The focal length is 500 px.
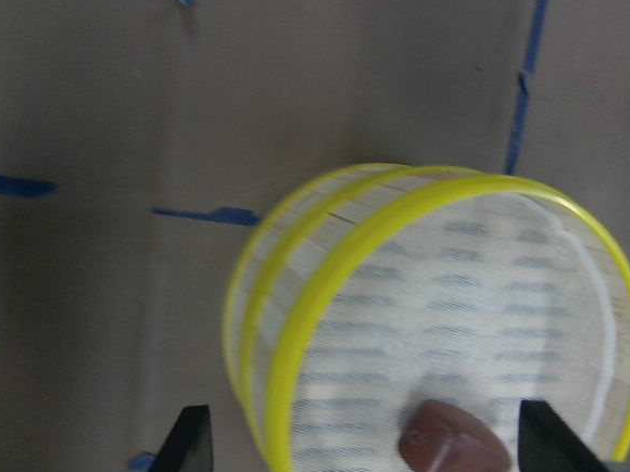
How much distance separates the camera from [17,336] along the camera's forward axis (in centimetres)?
29.1

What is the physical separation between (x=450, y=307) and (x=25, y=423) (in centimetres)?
25.8

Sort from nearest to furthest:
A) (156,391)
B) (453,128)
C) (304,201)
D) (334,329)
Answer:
(334,329) < (304,201) < (156,391) < (453,128)

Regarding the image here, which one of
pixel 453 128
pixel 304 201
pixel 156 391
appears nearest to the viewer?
pixel 304 201

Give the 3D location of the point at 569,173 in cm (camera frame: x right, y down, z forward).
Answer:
(20.3, -5.0, 39.9)

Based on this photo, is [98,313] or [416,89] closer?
[98,313]

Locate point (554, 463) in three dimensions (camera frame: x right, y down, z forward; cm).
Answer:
(5.9, 5.6, 12.3)

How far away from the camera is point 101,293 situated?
0.302 metres

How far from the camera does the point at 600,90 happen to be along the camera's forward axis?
0.395 m

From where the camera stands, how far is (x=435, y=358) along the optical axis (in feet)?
0.918

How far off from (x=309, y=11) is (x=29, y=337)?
256 millimetres

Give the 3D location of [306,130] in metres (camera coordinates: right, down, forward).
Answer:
(-0.005, -0.068, 0.323)

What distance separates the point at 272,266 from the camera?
25.9cm

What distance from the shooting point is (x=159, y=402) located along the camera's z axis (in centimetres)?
32.4

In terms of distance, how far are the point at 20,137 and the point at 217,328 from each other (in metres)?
0.158

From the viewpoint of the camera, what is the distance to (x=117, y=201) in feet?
0.969

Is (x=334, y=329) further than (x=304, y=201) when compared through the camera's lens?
No

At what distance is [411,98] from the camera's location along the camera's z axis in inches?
13.51

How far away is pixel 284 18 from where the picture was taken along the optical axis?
1.006ft

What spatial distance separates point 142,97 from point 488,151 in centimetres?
24.1

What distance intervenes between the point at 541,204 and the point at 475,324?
0.250 ft

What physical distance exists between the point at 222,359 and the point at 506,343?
179 mm

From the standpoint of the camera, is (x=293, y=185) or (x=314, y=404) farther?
(x=293, y=185)
